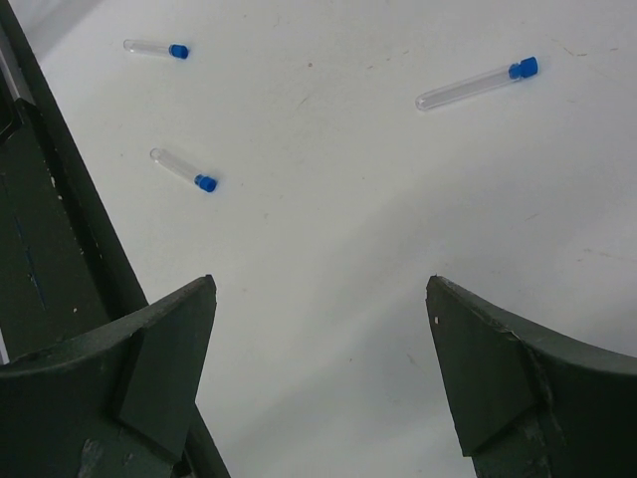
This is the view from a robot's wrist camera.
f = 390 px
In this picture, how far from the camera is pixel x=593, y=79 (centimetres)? It's about 27.2 cm away.
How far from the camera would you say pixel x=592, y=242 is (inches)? It's about 9.8 in away.
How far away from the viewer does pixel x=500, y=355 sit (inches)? Depth: 3.5 in.
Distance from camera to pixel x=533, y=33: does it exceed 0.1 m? Yes
